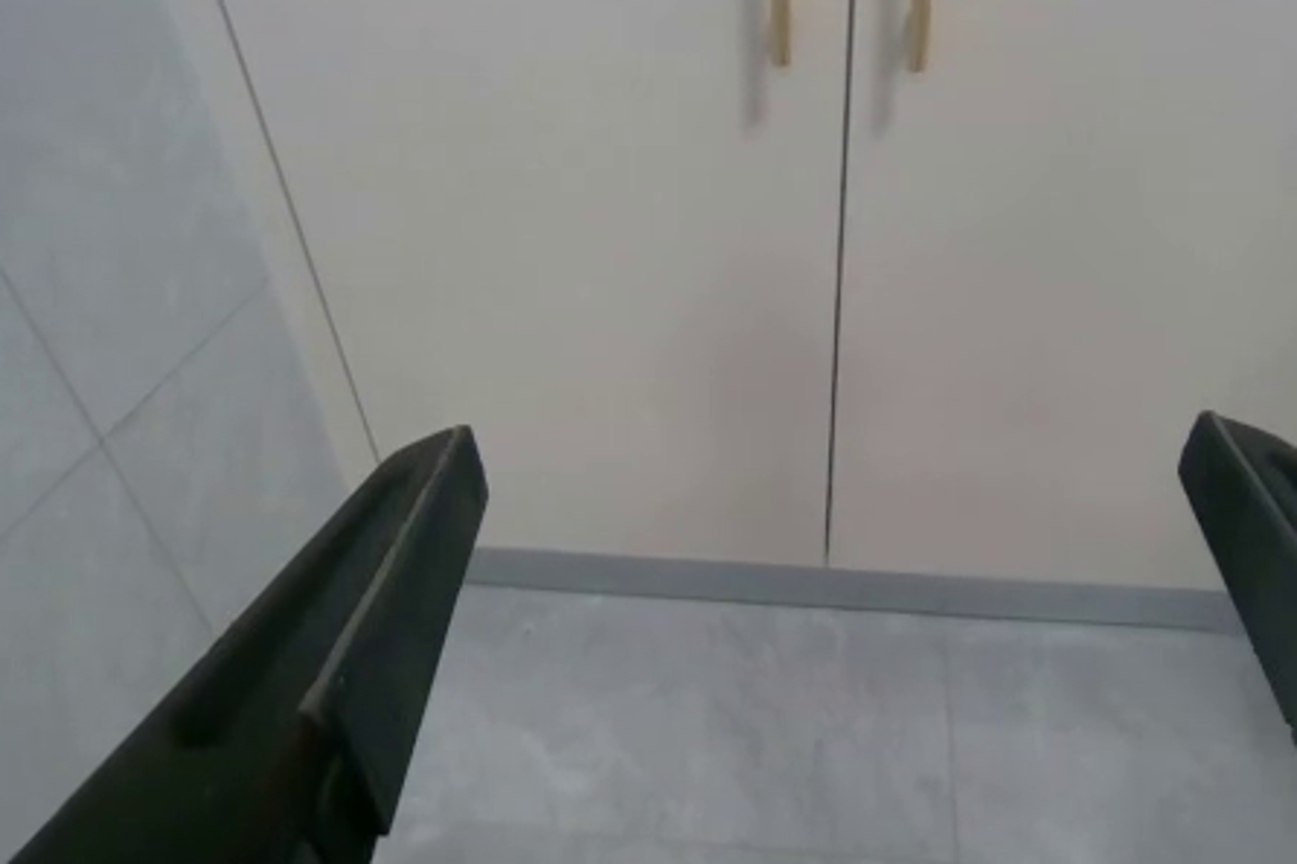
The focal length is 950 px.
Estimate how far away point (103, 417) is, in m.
0.555
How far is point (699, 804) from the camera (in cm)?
80.3
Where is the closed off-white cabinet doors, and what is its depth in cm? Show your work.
Pixel: (711, 251)
Endpoints: (315, 261), (836, 261)
Size in the image = 836 - 315 = 521 px
Real size ≈ 38.0 cm
Depth = focal length × real size / size in the image = 950 × 38.0 / 521 = 69.3 cm
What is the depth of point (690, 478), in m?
0.800
